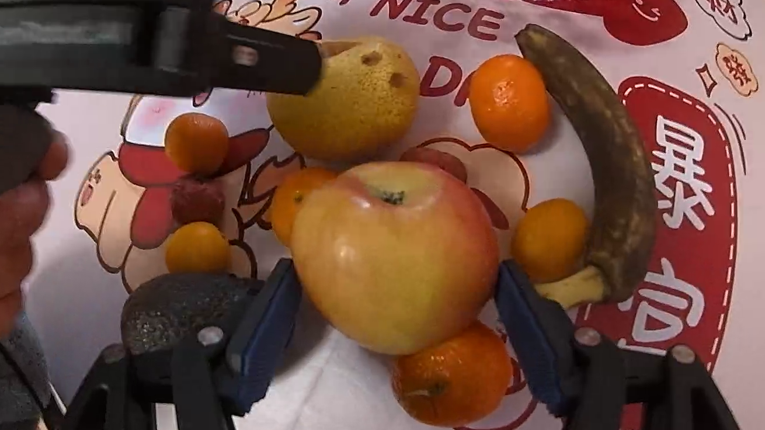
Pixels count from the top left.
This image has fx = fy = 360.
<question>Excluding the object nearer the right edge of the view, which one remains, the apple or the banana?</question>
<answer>The apple</answer>
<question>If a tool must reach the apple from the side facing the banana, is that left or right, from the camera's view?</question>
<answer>Right</answer>
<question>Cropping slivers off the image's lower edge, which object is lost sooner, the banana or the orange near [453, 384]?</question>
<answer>The orange</answer>
